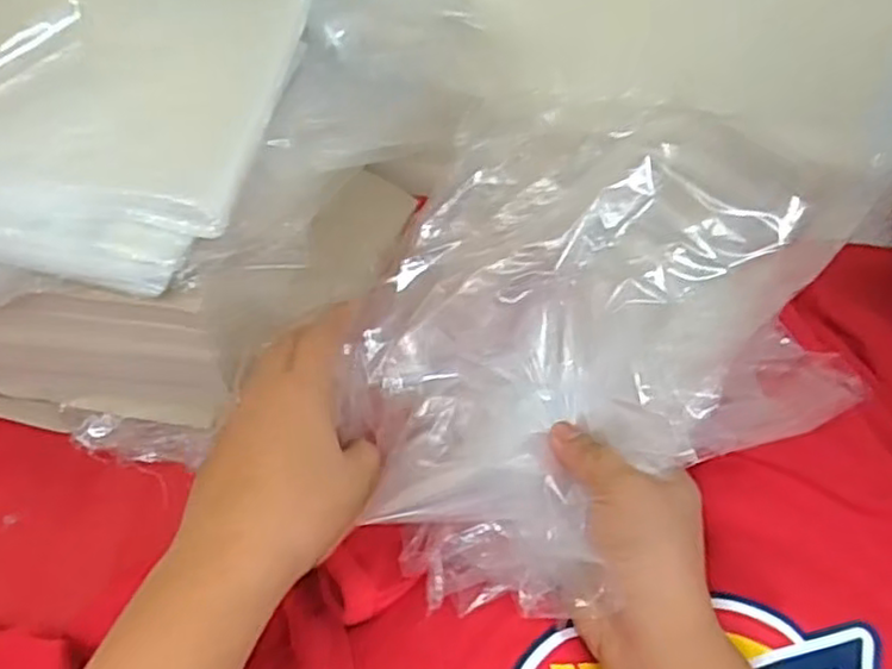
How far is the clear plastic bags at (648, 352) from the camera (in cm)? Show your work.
Edge pixels: (347, 383), (858, 383)
Actual size ≈ 28.4 cm
Size in the image = 858 − 347 = 511 px
Focal length ≈ 800 px
Depth = focal length × actual size / size in the image = 800 × 28.4 / 511 = 44.5 cm
